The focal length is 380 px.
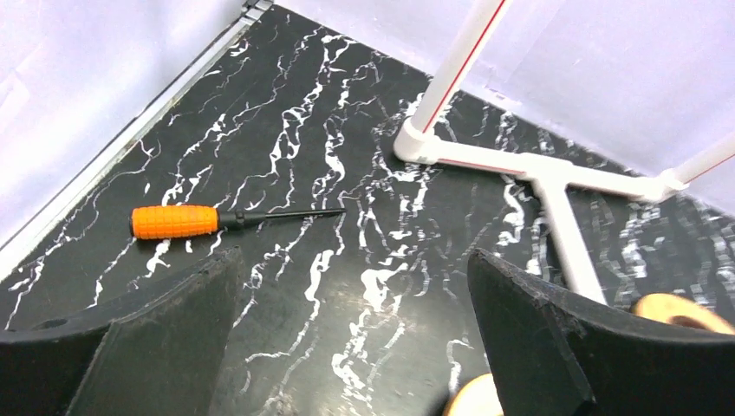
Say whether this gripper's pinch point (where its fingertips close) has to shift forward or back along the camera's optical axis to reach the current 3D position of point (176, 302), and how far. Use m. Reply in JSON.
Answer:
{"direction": "back", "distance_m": 0.055}

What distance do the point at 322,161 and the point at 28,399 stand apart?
35.7cm

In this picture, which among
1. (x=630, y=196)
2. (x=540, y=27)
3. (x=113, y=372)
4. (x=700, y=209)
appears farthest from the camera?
(x=700, y=209)

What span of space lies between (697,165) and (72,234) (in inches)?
26.93

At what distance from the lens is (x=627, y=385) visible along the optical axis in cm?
6.2

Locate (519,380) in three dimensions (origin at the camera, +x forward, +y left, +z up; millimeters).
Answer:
(103, -44, -47)

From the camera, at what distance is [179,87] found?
0.404 m

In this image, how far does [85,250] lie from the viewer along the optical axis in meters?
0.290

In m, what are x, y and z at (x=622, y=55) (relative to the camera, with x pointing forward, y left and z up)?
(0.472, -0.334, 0.199)

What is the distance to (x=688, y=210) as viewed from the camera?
1.818 ft

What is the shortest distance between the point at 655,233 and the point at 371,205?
40.5 centimetres

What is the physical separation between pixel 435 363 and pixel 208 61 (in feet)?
1.341

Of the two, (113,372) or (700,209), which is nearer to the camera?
(113,372)

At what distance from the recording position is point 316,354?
0.975ft

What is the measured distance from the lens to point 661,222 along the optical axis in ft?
1.705

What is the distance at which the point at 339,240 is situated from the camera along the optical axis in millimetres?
358

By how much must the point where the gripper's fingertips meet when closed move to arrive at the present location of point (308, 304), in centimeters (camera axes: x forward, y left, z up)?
(16.7, 4.2, -6.1)

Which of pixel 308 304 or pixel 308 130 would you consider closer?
pixel 308 304

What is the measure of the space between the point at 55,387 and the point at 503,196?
45.6cm

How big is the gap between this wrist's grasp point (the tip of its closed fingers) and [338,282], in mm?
192

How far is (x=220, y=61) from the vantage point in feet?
1.448

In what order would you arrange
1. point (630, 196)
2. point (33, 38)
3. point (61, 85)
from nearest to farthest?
1. point (33, 38)
2. point (61, 85)
3. point (630, 196)

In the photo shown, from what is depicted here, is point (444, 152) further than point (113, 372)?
Yes

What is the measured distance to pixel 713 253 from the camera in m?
0.514

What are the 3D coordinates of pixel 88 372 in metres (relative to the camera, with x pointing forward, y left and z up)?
(0.065, 0.048, -0.028)

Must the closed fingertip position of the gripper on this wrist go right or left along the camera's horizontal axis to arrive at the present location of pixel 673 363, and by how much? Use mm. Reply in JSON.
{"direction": "right", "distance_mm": 47}

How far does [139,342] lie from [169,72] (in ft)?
1.328
